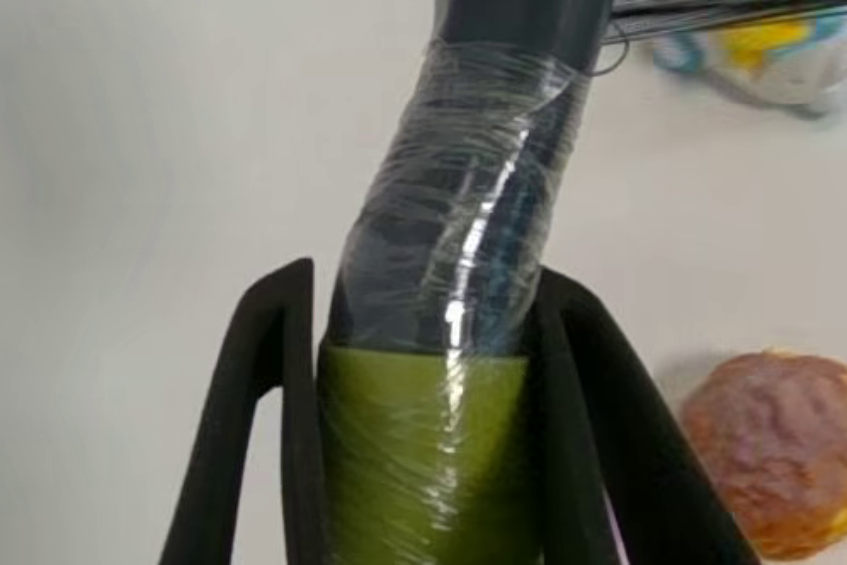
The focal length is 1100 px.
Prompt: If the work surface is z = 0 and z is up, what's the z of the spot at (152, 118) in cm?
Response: Relative to the work surface, the height of the spot at (152, 118) is 0.0 cm.

